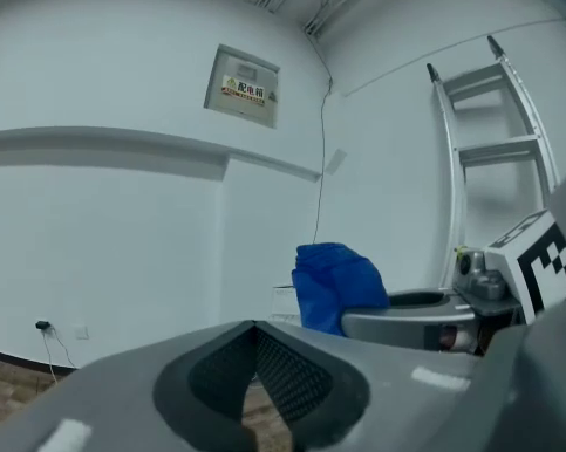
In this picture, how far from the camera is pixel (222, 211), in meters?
Approx. 0.965 m

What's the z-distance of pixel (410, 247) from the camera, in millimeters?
Approx. 852 mm

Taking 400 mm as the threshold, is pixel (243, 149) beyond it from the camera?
Yes

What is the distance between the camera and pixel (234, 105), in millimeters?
Approx. 932 mm

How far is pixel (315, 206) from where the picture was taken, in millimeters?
Approx. 1280 mm

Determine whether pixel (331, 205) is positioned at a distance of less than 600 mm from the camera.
No

